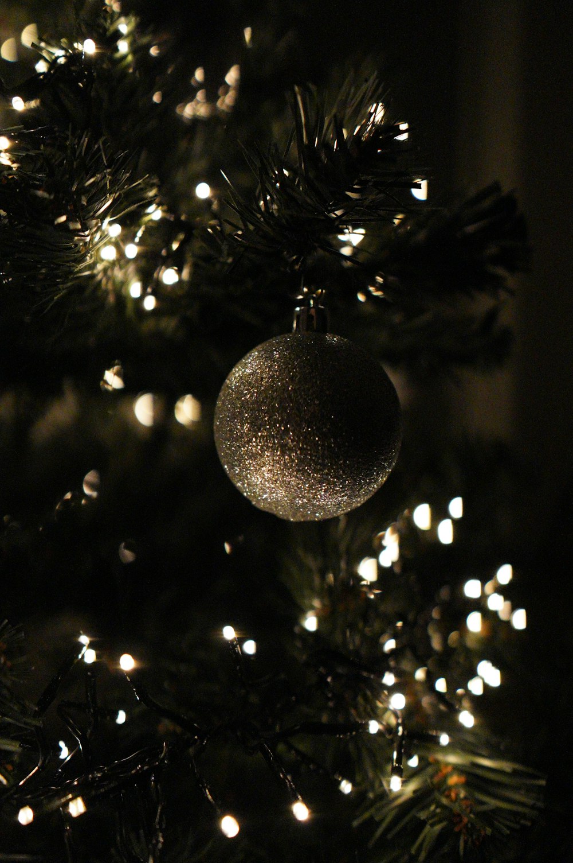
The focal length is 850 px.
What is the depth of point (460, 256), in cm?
34.8
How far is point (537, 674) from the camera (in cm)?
36.8
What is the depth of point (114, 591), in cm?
36.0
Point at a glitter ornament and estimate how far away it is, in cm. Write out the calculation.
Position in the image: (307, 426)
Edges: (306, 308), (307, 520)
Apparent span = √((307 - 306)² + (520 - 308)²) = 212 px
True span ≈ 6.8 cm
Depth = focal length · true span / apparent span = 850 · 6.8 / 212 = 27.3 cm
